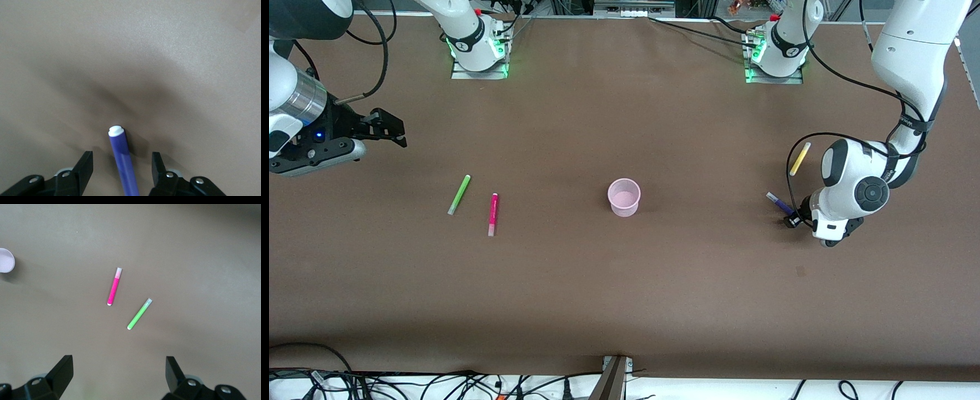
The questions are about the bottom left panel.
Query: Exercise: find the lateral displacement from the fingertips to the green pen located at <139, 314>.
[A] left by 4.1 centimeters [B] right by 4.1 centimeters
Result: B
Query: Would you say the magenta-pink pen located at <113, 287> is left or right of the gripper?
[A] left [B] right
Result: A
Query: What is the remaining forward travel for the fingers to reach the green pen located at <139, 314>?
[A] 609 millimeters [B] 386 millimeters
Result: B
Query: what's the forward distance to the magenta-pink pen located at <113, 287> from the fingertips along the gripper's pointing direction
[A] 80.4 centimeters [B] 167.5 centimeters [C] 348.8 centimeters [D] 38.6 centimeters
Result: D
